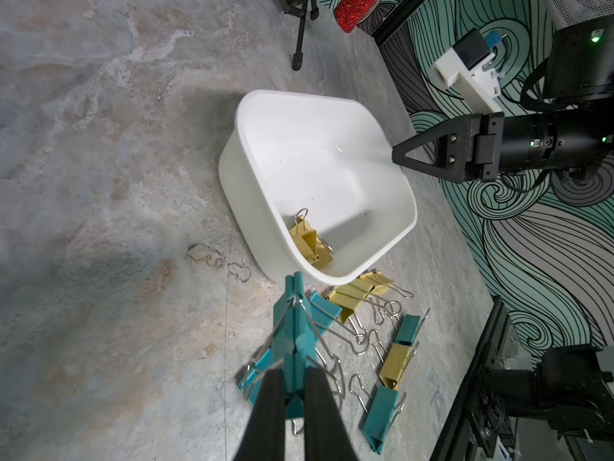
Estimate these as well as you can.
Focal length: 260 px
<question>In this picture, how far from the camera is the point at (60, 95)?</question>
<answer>roughly 17.1cm</answer>
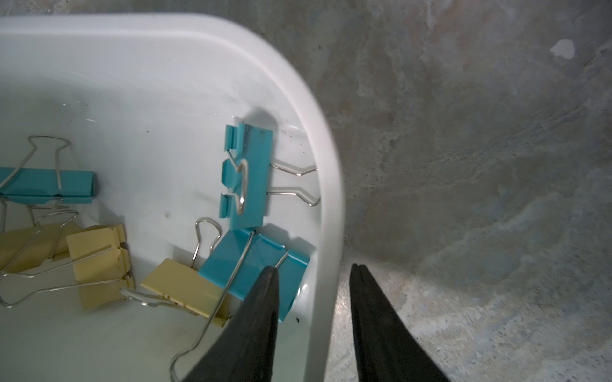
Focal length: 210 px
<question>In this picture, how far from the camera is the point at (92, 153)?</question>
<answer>roughly 16.2cm</answer>
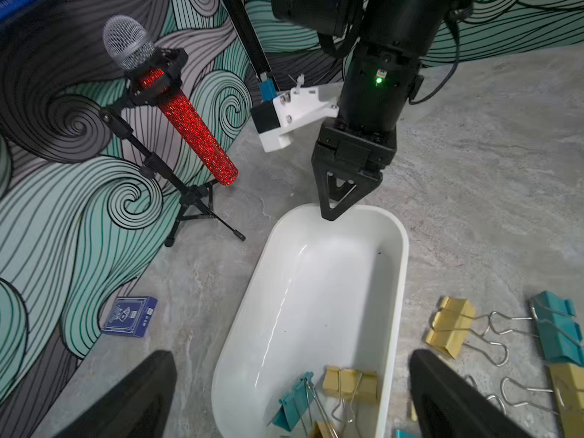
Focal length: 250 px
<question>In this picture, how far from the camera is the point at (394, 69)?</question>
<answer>roughly 19.0cm</answer>
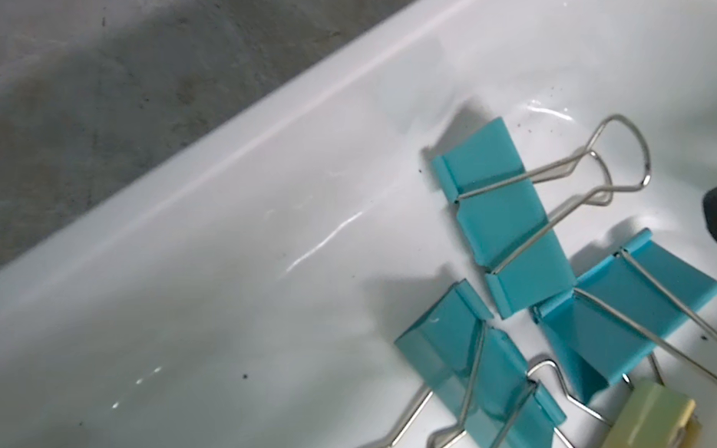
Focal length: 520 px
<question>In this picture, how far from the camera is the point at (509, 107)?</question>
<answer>roughly 16.0cm</answer>
